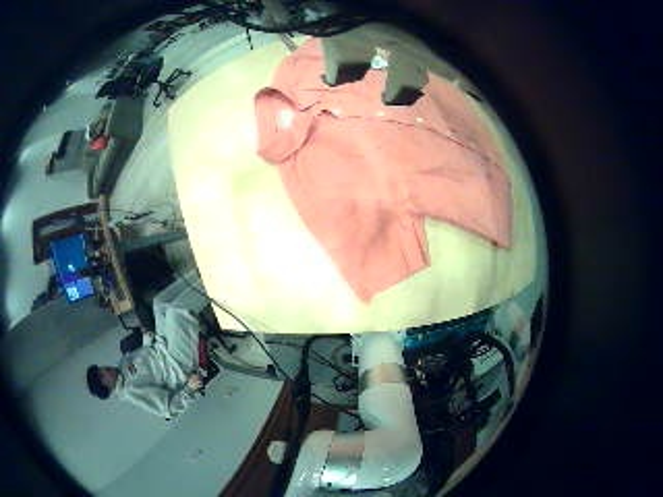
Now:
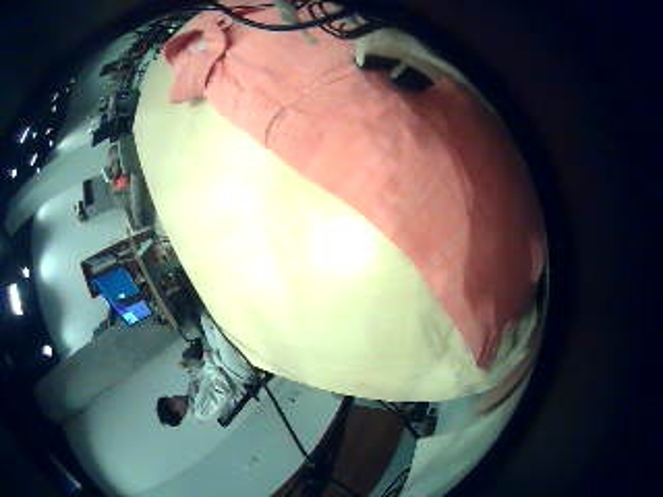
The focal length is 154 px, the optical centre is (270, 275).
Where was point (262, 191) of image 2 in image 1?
[289, 227]
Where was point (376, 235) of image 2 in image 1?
[324, 253]
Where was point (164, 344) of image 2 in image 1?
[101, 330]
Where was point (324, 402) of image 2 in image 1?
[261, 396]
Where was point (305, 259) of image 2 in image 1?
[298, 257]
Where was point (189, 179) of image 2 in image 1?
[242, 198]
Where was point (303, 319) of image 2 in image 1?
[289, 284]
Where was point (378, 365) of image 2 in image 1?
[320, 306]
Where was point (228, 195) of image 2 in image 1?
[270, 221]
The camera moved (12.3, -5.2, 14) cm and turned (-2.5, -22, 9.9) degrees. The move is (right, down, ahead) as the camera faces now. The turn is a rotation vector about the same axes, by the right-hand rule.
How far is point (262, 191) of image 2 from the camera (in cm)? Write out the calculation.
Match in image 1: (289, 227)
Lens distortion: too large to triangulate
Depth ~ 10.2 cm
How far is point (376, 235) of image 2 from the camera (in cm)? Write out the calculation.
Match in image 1: (324, 253)
Lens distortion: too large to triangulate
Depth ~ 7.0 cm
